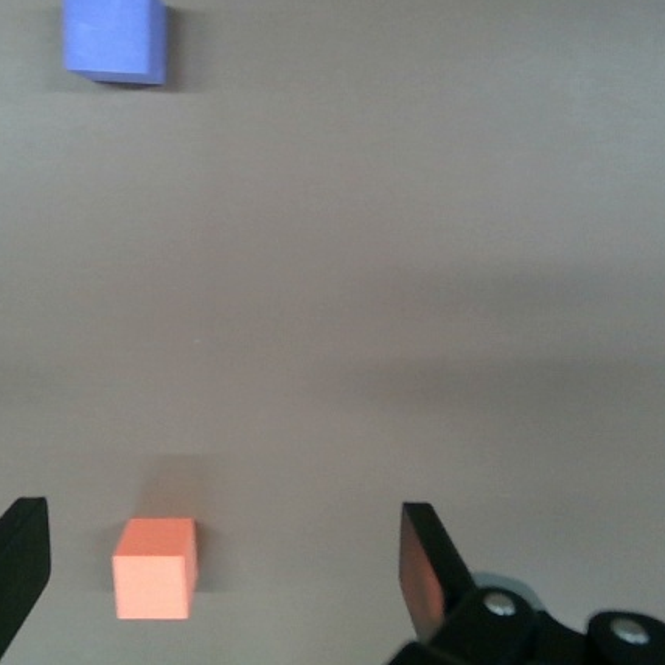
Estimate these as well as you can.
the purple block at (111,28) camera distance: 41.4 cm
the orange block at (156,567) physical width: 7.8 cm
